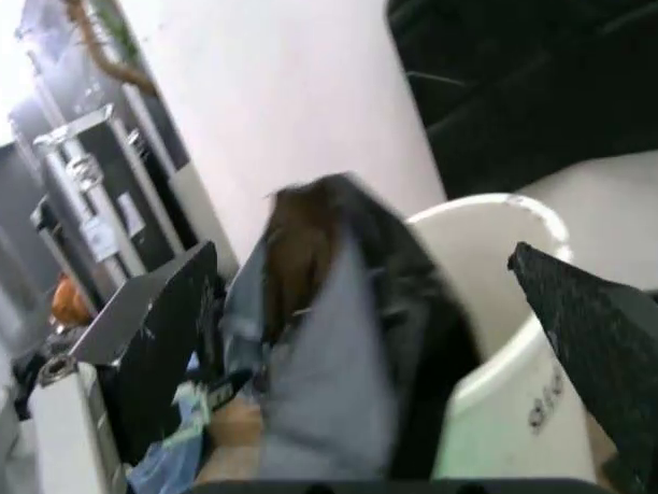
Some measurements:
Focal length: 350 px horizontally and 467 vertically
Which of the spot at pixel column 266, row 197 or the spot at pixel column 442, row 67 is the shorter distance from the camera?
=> The spot at pixel column 442, row 67
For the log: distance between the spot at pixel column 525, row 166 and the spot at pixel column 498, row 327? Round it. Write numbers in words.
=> Seven inches
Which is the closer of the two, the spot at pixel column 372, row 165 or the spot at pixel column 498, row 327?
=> The spot at pixel column 498, row 327
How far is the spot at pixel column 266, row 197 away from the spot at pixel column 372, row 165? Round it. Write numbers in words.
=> Eleven inches
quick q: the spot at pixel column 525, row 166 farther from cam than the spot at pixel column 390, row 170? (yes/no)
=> No
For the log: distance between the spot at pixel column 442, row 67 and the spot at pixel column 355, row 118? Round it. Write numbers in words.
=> Seven inches
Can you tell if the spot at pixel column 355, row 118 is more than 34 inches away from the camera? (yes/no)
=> No
